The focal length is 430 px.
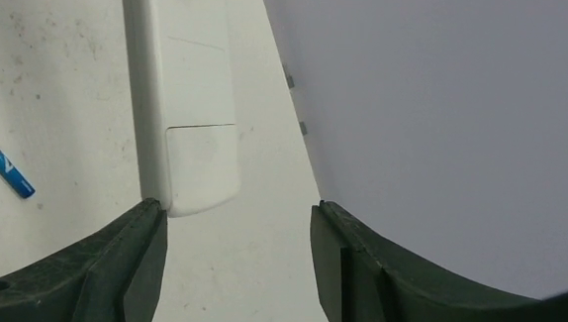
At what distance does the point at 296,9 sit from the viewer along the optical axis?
778 millimetres

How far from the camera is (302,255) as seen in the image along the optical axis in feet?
2.282

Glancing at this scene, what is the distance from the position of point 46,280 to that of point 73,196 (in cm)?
32.5

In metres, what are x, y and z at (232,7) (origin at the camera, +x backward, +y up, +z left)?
(-0.658, 0.239, 0.081)

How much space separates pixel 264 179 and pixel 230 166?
0.456 meters

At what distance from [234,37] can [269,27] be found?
0.449ft

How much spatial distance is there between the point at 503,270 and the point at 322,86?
42.1cm

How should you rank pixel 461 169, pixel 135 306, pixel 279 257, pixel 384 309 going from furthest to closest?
1. pixel 461 169
2. pixel 279 257
3. pixel 135 306
4. pixel 384 309

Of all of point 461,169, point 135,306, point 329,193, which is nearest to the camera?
point 135,306

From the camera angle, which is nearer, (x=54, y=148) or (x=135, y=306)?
(x=135, y=306)

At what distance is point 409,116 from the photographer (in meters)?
0.727

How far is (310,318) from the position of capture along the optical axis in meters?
0.675

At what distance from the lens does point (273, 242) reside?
62.9cm

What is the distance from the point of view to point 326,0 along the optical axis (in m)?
0.748

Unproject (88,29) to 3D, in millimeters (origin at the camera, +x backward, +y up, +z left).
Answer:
(-410, 132, 195)

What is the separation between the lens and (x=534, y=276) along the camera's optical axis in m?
0.690

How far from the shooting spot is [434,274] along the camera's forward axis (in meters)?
0.084

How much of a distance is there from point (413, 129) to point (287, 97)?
217 mm

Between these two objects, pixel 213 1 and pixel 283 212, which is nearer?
pixel 213 1

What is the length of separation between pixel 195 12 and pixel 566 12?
0.610m

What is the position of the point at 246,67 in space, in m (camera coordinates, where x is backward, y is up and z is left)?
(-0.662, 0.145, 0.059)

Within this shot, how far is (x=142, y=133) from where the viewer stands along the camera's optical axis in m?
0.155

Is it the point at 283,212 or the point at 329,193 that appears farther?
the point at 329,193
